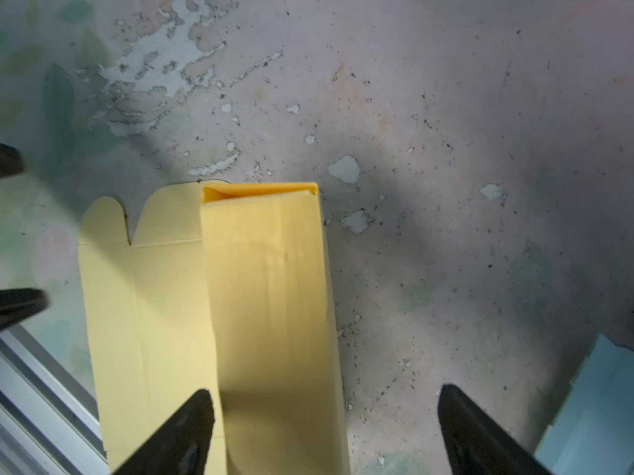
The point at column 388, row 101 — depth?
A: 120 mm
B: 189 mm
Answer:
B: 189 mm
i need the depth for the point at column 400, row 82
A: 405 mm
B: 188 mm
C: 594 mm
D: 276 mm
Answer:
B: 188 mm
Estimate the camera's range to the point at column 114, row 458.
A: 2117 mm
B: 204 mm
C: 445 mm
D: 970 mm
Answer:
B: 204 mm
